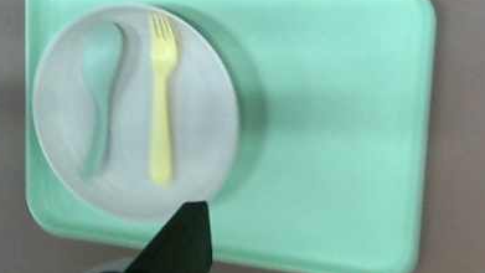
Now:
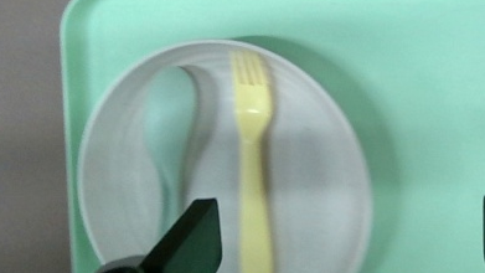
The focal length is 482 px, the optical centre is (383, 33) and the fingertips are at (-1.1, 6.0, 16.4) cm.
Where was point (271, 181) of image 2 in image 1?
[173, 110]
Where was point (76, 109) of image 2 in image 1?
[34, 48]
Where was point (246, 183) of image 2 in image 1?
[156, 110]
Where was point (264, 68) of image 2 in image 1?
[174, 28]
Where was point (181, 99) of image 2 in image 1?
[112, 45]
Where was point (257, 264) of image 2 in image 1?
[161, 169]
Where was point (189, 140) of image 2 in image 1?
[116, 76]
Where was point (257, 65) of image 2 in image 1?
[168, 25]
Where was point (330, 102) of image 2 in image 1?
[215, 55]
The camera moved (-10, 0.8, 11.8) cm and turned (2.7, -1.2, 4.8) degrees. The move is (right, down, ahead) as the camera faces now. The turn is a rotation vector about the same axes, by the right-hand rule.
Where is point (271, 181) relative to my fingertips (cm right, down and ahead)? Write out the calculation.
In image 1: (173, 110)
Lens distortion: small
Corrected for the turn = (173, 110) rotated by (-2.7, 1.2, -4.8) degrees = (191, 150)
Shift in x = 191 − 271 = -80 px
Pixels from centre = 191 − 383 = -192 px
Depth = (focal length × move right − pixels from centre × move ahead) ÷ shift = (482 × (-10) − (-192) × 11.8) ÷ (-80) = (-4820 − (-2265.6)) ÷ (-80) = -2554.4 ÷ (-80) = 31.9 cm
Right of the camera = (x − centre x) × depth ÷ focal length = (271 − 383) × 31.9 ÷ 482 = -7.4 cm
Down from the camera = (y − centre y) × depth ÷ focal length = (181 − 33) × 31.9 ÷ 482 = 9.8 cm
Offset = (right, down, depth) − fingertips = (-7.4, 9.8, 31.9) − (-1.1, 6.0, 16.4) = (-6.3, 3.8, 15.5) cm
Between the fingers? no
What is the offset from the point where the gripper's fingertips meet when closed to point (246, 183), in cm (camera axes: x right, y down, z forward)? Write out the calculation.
In image 1: (156, 110)
Lens distortion: small
Corrected for the turn = (156, 110) rotated by (-2.7, 1.2, -4.8) degrees = (174, 151)
Shift in x = 174 − 246 = -72 px
Pixels from centre = 174 − 383 = -209 px
Depth = (focal length × move right − pixels from centre × move ahead) ÷ shift = (482 × (-10) − (-209) × 11.8) ÷ (-72) = (-4820 − (-2466.2)) ÷ (-72) = -2353.8 ÷ (-72) = 32.7 cm
Right of the camera = (x − centre x) × depth ÷ focal length = (246 − 383) × 32.7 ÷ 482 = -9.3 cm
Down from the camera = (y − centre y) × depth ÷ focal length = (183 − 33) × 32.7 ÷ 482 = 10.2 cm
Offset = (right, down, depth) − fingertips = (-9.3, 10.2, 32.7) − (-1.1, 6.0, 16.4) = (-8.2, 4.2, 16.3) cm
Between the fingers? no
